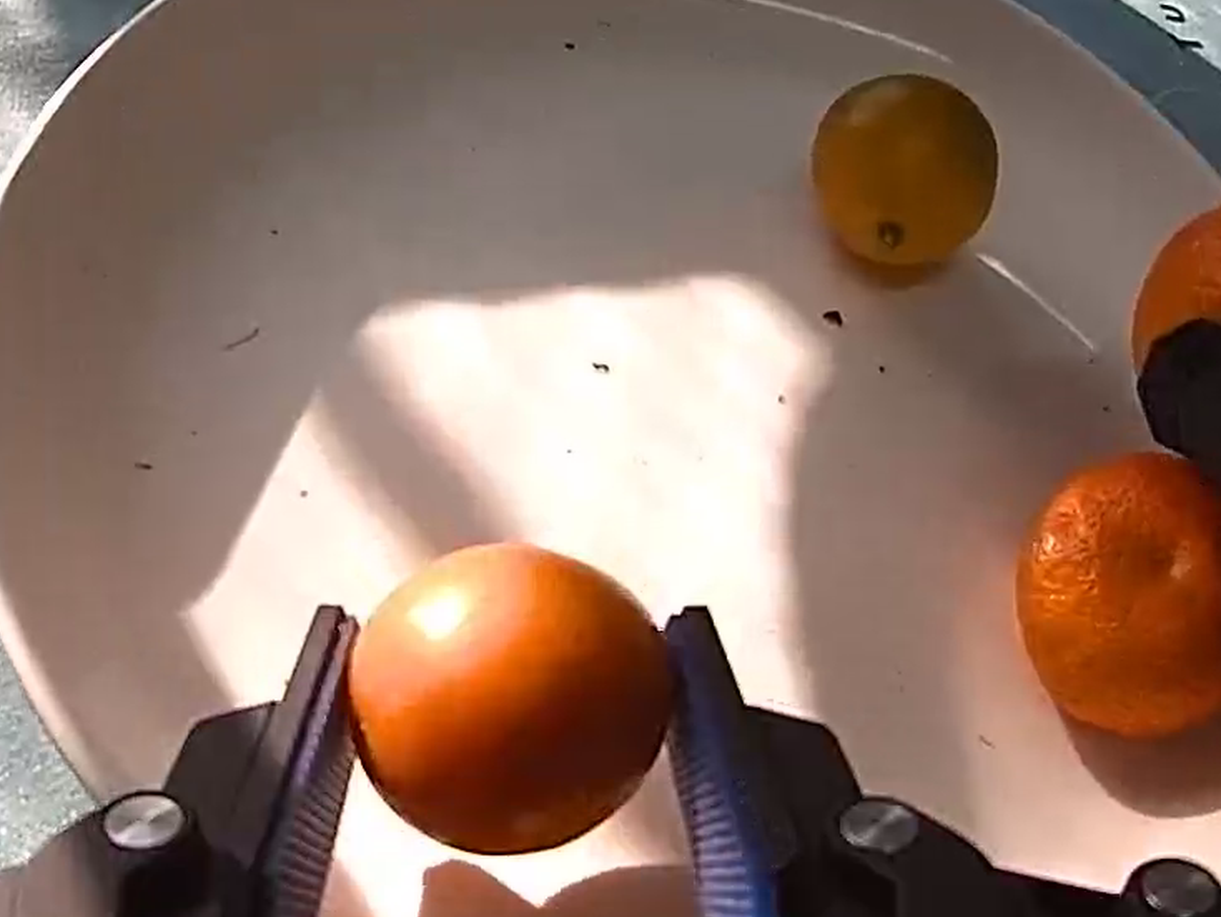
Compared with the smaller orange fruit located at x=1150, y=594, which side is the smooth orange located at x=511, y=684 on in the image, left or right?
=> left
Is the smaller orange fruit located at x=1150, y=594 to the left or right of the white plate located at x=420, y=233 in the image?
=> right
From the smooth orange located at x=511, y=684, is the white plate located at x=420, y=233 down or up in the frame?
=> up
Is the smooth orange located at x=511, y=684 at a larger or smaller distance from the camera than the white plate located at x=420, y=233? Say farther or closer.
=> closer
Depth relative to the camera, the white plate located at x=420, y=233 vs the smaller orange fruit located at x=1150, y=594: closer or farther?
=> farther
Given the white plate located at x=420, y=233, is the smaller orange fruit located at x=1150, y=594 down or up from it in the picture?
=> down
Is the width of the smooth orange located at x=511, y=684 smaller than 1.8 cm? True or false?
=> false
